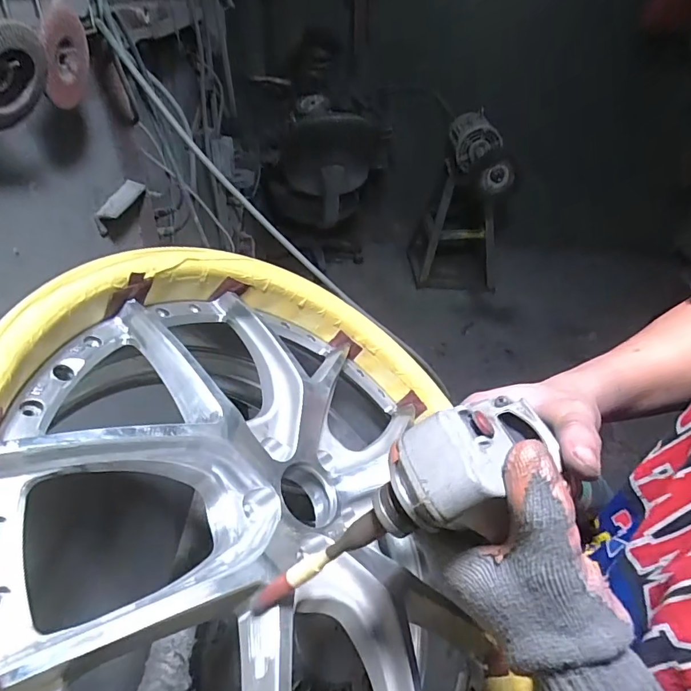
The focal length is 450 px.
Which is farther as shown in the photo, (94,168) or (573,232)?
(573,232)

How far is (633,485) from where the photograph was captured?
0.310 m

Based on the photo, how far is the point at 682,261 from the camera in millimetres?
1977

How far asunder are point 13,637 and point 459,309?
1.918m

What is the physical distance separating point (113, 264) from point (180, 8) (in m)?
0.755

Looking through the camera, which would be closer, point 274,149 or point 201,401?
point 201,401

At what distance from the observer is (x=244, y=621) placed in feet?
0.986

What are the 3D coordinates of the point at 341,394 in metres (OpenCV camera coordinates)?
(-0.006, 0.067, 0.622)

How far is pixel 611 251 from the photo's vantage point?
194.6cm

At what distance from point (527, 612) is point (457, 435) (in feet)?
0.296

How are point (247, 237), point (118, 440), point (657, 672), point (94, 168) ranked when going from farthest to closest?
point (247, 237) > point (94, 168) > point (118, 440) > point (657, 672)

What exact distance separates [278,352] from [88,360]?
171 millimetres

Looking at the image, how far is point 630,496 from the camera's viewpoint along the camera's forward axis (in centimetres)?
31.3

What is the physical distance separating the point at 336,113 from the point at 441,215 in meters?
0.615

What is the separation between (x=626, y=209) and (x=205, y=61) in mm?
1699

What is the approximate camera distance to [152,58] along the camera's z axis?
0.832 m

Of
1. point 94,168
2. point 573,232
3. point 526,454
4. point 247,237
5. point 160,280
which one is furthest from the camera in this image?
point 573,232

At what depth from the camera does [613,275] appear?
1985 millimetres

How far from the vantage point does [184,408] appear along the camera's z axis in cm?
37.5

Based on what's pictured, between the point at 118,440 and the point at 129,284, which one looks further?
the point at 129,284

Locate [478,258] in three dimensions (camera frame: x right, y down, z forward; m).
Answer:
(0.602, -0.395, 2.040)

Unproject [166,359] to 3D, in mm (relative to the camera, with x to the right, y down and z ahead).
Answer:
(-150, 12, 376)

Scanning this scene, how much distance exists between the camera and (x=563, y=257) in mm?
1930
